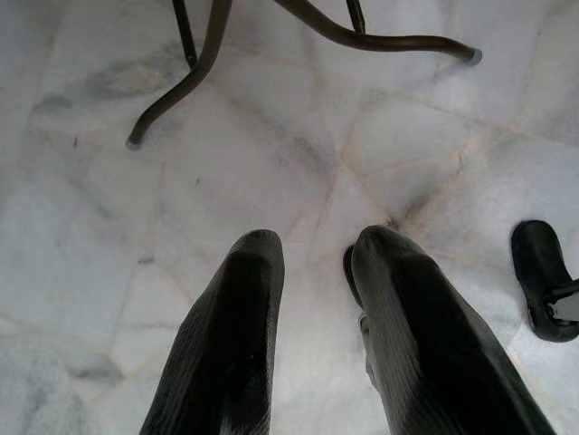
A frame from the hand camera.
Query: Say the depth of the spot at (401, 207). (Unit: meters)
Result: 0.638 m.
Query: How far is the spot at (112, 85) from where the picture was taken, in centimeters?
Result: 76.0 cm.
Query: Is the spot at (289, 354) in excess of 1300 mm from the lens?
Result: No.
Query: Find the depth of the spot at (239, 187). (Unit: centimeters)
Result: 67.9 cm.
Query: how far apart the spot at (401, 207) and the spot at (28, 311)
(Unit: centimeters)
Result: 75.2 cm.
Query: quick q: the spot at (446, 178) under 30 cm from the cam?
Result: No.
